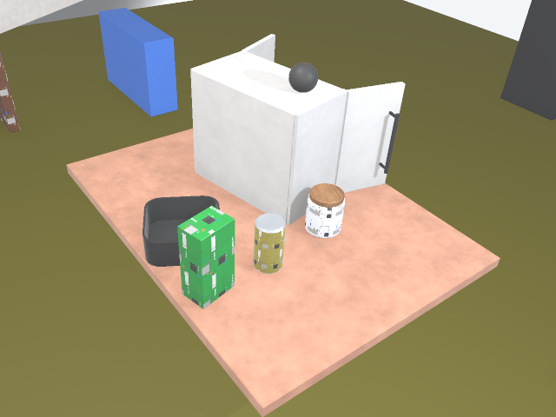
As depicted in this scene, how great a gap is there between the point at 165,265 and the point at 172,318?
3.814ft

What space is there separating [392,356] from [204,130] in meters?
1.30

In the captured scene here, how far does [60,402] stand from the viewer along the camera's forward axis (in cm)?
195.0

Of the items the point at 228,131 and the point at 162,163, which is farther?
the point at 162,163

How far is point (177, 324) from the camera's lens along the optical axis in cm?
226.7

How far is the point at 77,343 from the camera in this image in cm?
216.2

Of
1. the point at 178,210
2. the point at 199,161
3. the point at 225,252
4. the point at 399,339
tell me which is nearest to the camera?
the point at 225,252

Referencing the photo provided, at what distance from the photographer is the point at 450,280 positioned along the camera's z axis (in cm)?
121.3

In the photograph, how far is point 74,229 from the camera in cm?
271.7

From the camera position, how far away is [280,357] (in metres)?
1.02

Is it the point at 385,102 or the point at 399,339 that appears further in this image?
the point at 399,339

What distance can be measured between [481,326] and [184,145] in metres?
1.53

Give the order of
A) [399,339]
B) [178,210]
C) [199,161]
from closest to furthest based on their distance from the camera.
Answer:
1. [178,210]
2. [199,161]
3. [399,339]

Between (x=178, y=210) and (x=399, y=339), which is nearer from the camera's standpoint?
(x=178, y=210)

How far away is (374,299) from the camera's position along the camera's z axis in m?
1.15

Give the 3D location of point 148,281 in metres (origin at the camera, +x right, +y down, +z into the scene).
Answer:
(-0.580, 0.326, 2.460)

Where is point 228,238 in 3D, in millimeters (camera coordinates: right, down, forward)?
(-97, 58, 1064)

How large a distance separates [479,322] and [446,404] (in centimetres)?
47.7

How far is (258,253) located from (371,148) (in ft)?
1.46

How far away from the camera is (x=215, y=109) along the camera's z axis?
1.33 m

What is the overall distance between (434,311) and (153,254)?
62.81 inches

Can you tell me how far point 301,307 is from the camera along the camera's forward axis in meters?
1.12

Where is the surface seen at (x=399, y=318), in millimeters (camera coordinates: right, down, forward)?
(246, 223, 1114)
